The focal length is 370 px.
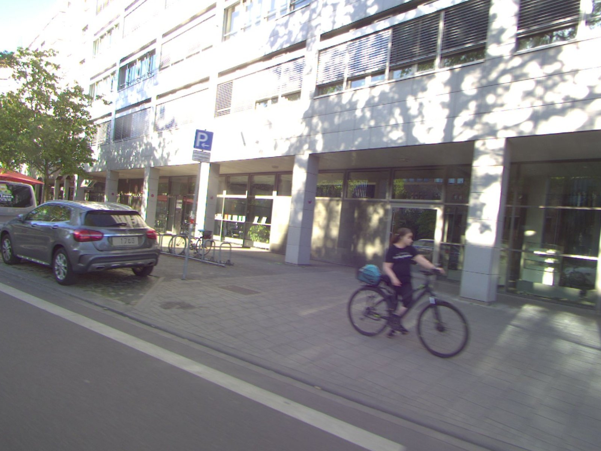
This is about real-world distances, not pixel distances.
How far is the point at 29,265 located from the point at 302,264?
24.9ft

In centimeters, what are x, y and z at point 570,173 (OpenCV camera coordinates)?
(819, -150, 1132)

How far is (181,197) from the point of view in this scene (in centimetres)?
2732

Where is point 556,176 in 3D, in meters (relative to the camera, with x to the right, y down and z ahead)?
(8.04, -1.46, 11.69)

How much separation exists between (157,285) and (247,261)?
224 inches

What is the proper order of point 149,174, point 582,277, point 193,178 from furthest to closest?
point 193,178 → point 149,174 → point 582,277

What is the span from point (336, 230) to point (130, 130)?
637 inches

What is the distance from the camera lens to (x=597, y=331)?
23.6 ft

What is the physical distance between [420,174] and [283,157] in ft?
17.0

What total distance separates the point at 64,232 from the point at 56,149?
50.2ft

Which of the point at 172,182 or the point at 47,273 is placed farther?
the point at 172,182

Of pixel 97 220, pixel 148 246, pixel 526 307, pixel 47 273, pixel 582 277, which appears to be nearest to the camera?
pixel 97 220

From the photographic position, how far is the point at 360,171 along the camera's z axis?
14111 millimetres

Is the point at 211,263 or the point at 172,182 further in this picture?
the point at 172,182

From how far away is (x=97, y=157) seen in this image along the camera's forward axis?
87.4ft

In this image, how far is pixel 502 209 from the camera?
336 inches

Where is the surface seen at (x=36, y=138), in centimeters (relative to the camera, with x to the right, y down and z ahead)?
(-1330, -422, 1878)

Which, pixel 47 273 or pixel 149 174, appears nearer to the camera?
pixel 47 273

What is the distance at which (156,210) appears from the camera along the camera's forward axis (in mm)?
21120

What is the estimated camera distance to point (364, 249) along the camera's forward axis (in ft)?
44.9

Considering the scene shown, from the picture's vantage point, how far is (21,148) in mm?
18223

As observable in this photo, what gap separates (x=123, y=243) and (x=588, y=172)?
12.4m

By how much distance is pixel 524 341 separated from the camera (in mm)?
5948
